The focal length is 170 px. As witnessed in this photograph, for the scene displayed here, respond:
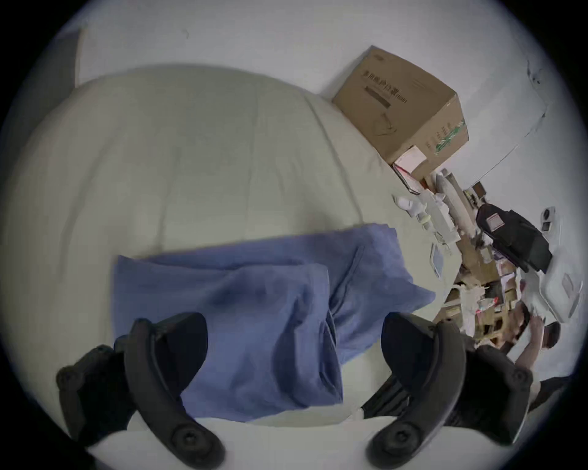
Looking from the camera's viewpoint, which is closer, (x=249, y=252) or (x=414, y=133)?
(x=249, y=252)

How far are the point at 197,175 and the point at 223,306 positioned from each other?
6.90 inches

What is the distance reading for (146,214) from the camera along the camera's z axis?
0.153 m

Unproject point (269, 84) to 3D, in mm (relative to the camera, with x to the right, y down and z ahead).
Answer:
(-105, -655, 561)

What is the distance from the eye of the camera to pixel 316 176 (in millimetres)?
326

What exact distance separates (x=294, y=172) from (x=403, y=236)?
0.332 m

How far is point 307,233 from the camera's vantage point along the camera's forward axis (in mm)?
246

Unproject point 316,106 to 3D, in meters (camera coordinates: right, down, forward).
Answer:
(0.102, -0.585, 0.638)

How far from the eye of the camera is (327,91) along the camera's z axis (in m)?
0.825

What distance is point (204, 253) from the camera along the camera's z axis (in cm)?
16.7

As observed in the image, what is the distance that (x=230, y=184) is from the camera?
22.6cm

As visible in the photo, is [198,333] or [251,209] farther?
[251,209]

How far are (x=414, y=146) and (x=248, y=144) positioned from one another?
2.485 ft

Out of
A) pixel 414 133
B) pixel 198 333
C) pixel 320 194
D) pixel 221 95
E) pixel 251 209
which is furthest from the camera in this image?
pixel 414 133

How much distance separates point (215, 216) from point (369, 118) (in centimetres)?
91.7

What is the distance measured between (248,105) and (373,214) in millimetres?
420

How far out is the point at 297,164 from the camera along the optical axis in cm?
31.9

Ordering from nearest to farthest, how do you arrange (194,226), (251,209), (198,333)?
(198,333)
(194,226)
(251,209)

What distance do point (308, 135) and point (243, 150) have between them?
222mm

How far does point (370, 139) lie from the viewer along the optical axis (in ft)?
2.404

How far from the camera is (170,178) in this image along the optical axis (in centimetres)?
18.5

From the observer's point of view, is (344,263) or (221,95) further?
(221,95)

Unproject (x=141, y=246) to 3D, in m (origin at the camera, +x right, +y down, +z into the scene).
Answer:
(-0.162, 0.011, 0.137)
